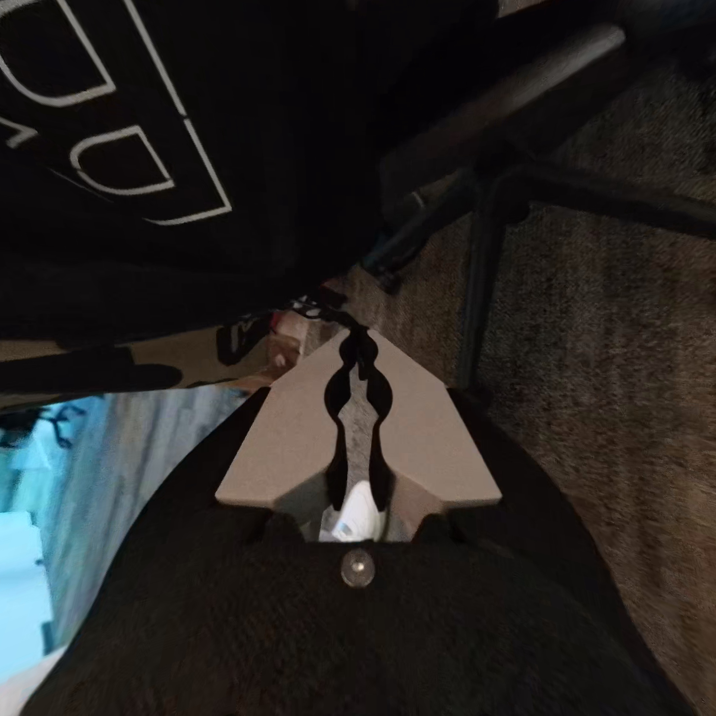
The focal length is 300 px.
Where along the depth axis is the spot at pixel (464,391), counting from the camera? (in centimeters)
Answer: around 60.3 cm
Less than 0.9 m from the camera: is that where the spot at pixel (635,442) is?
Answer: yes
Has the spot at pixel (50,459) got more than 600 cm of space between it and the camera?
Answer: no
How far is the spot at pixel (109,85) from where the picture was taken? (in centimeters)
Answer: around 7.5 cm
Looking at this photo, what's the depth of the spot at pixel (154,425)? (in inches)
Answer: around 68.7 in
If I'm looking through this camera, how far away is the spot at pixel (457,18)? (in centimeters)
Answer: around 16.3 cm
